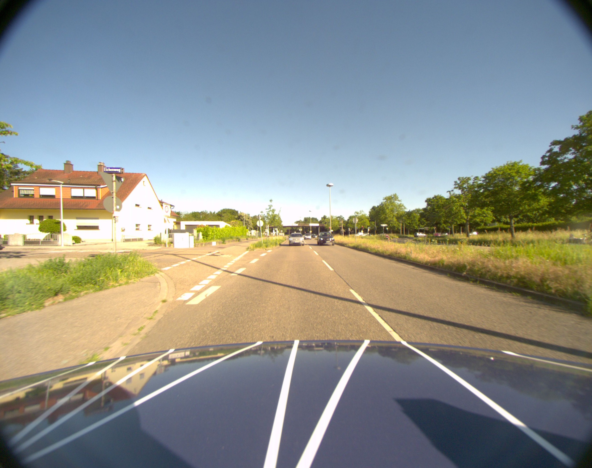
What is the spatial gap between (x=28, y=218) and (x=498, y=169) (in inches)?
2050

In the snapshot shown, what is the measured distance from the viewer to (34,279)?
453cm

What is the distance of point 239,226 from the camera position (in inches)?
1833

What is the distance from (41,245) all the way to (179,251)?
1006 cm

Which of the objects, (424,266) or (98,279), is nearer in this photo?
(98,279)

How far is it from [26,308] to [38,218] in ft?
80.0

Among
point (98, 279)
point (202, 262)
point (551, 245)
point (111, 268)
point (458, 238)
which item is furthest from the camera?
point (458, 238)

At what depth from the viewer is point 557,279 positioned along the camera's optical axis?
15.4 ft

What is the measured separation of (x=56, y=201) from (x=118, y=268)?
2172 cm

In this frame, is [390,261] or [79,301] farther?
[390,261]

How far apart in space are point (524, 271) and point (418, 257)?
4.11 metres

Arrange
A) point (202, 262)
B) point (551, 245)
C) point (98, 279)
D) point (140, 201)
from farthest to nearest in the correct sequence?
point (140, 201) > point (202, 262) > point (551, 245) > point (98, 279)

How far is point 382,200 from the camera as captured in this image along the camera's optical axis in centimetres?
6677

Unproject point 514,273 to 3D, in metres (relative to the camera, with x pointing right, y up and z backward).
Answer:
(5.75, -0.98, -5.49)

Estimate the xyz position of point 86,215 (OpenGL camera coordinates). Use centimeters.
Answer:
(-1989, 197, -1959)

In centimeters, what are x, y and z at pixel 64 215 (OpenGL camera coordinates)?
(-2164, 192, -1937)

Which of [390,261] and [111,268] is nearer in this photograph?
[111,268]

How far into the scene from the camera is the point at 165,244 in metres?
16.6

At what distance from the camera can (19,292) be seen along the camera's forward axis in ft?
13.2

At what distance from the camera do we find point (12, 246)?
580 inches

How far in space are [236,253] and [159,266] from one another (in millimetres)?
6138

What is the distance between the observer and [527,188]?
23215 mm

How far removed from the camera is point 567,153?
781 inches
